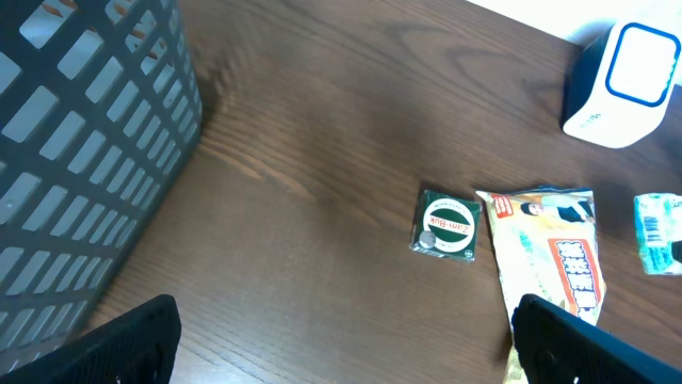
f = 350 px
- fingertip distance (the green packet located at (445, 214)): 28.5 centimeters.
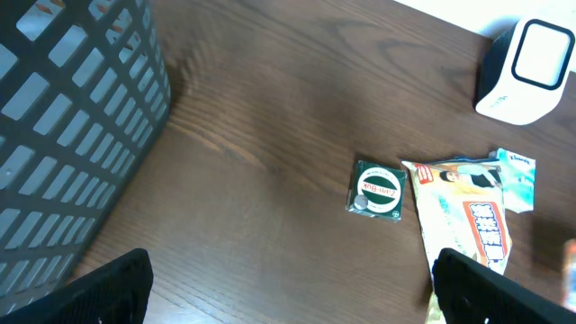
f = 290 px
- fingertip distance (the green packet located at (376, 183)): 28.4 centimeters.
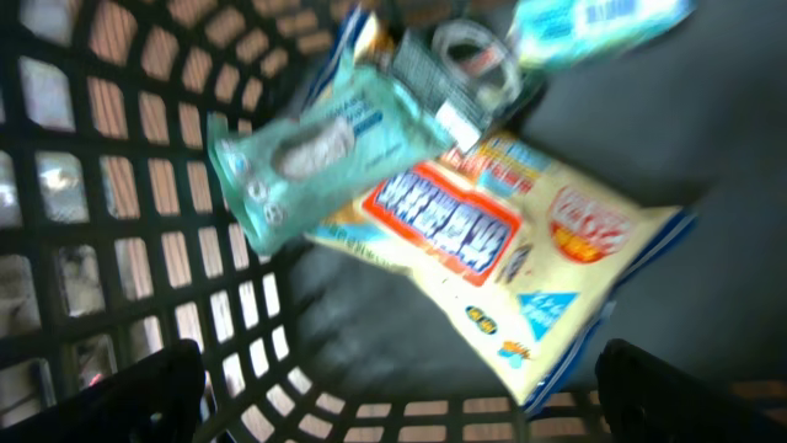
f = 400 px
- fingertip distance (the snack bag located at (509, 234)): 12.6 centimeters.
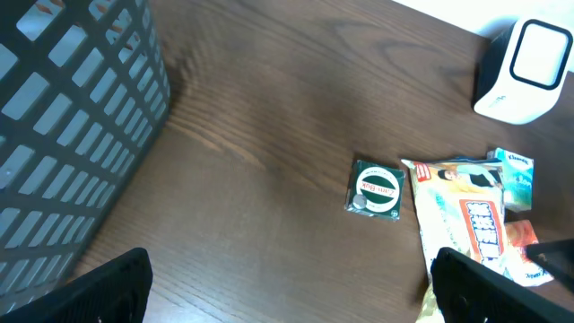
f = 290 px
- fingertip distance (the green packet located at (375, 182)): 28.4 centimeters.
